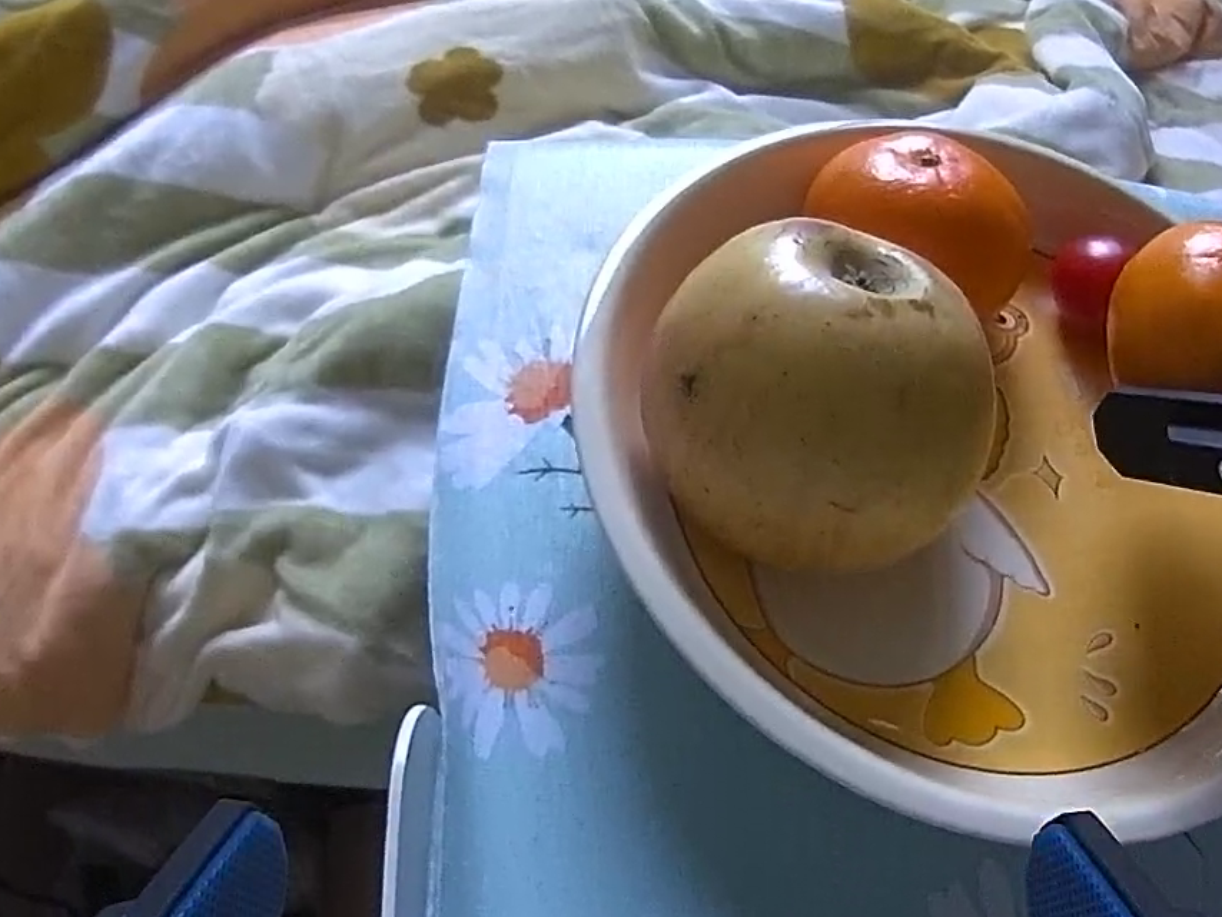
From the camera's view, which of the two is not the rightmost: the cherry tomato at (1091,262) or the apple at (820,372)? The apple.
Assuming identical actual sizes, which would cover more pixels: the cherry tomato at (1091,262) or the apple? The apple.
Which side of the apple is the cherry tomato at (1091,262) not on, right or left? Left.
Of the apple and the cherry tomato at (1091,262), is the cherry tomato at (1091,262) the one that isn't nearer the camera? Yes.
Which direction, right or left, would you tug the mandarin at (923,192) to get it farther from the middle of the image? Right.
